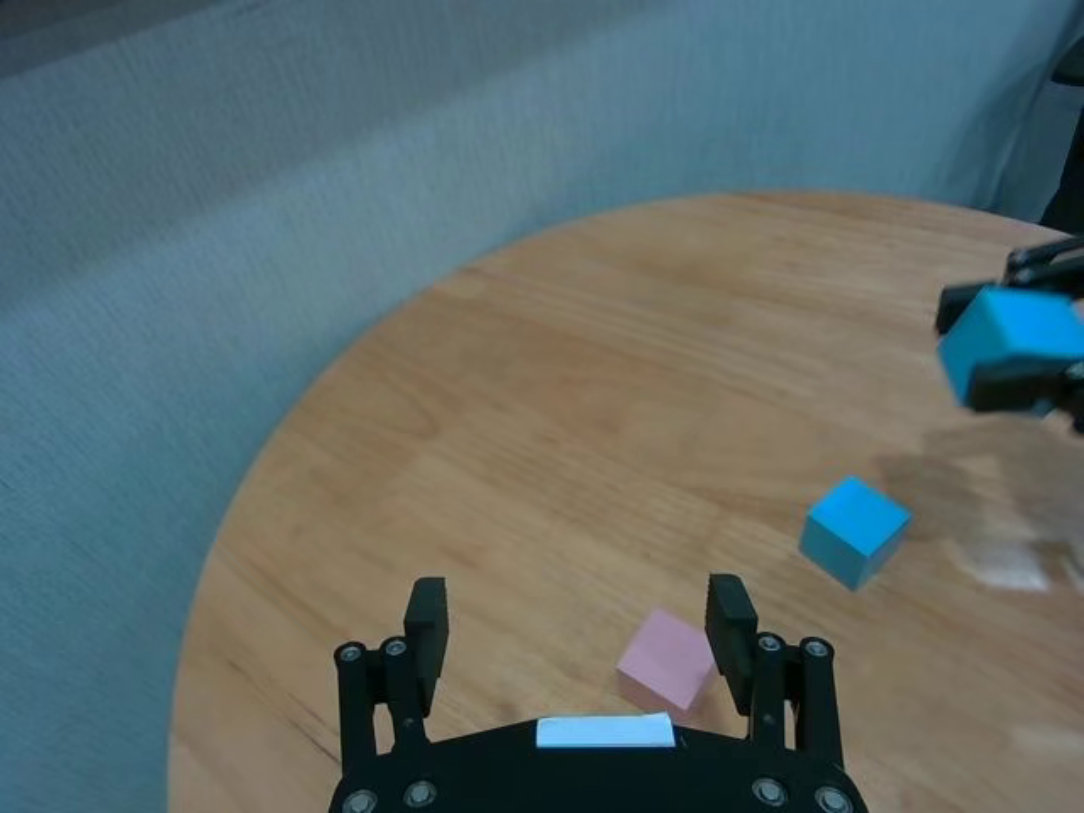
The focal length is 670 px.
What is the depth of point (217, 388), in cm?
43.1
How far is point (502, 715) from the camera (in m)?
0.28
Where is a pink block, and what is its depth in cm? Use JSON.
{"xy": [664, 663], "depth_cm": 25.2}
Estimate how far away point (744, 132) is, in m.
0.66
